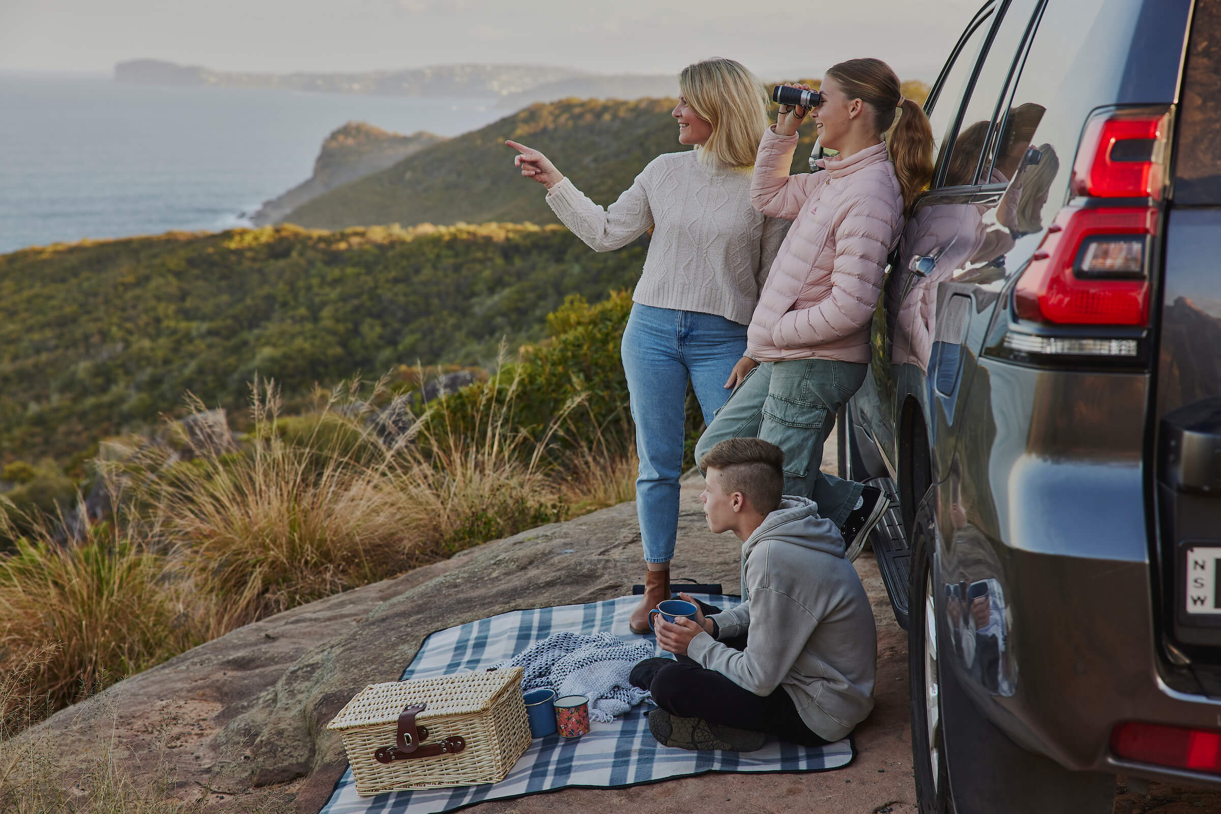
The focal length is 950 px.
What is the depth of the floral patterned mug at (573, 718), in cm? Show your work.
Endpoints: (571, 695), (571, 737)
Real size: about 12.9 cm
Size in pixels = 737 - 695 = 42 px
Distance = focal length * real size / size in pixels = 950 * 12.9 / 42 = 291.8 cm
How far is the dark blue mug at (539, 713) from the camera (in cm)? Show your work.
Endpoints: (539, 689), (539, 738)
Real size: about 15.0 cm
Size in pixels = 738 - 689 = 49 px
Distance = focal length * real size / size in pixels = 950 * 15.0 / 49 = 290.8 cm
